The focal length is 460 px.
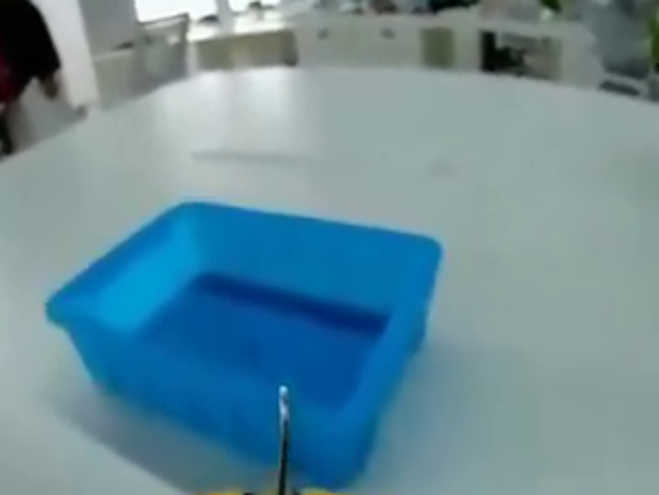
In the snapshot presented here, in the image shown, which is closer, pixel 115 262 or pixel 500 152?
pixel 115 262

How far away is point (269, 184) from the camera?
0.440 meters

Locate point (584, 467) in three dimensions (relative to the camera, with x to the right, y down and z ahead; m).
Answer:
(0.119, 0.096, 0.166)

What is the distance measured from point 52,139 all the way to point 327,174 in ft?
2.001

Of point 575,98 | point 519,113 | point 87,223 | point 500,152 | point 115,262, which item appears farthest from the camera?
point 575,98

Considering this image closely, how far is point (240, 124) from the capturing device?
638 millimetres

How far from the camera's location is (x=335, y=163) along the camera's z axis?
475 millimetres

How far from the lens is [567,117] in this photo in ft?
1.980

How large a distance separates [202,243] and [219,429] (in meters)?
0.137

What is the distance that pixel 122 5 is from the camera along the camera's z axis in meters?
3.034

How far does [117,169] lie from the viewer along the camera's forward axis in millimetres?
529

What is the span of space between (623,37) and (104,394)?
7.988 ft

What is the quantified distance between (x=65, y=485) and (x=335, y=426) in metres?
0.136

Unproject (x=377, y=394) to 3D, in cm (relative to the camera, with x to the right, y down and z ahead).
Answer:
(1.8, 5.4, 16.2)

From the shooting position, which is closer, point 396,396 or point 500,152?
point 396,396

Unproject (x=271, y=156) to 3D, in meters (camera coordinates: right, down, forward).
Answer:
(-0.064, -0.103, 0.507)

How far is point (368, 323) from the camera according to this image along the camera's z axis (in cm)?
25.7

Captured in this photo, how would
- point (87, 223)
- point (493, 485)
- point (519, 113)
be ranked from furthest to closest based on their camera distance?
point (519, 113) > point (87, 223) > point (493, 485)

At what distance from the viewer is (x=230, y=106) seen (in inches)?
29.30

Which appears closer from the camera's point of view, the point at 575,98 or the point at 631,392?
the point at 631,392

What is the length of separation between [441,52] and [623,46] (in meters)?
1.129

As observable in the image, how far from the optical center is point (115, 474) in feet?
0.577

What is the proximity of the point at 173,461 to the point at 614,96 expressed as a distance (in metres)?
0.953
